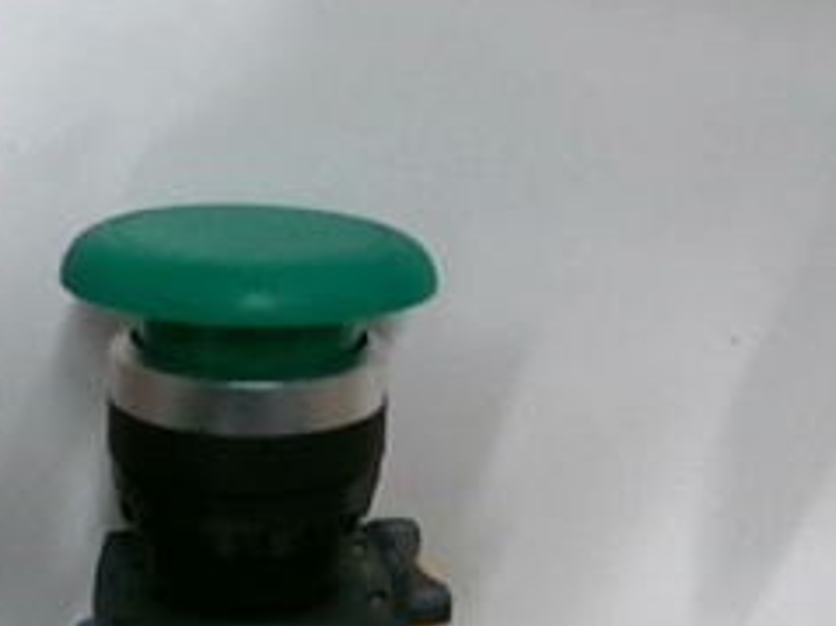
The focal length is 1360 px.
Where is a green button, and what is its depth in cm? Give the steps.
Location: (236, 288)
Endpoints: (68, 290), (435, 290)
Size in pixels = 435 - 68 = 367 px
Physical size: about 3.6 cm
Distance from the camera = focal length * physical size / size in pixels = 1360 * 3.6 / 367 = 13.3 cm
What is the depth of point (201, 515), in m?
0.130
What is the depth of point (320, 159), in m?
0.229
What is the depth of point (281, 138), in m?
0.227
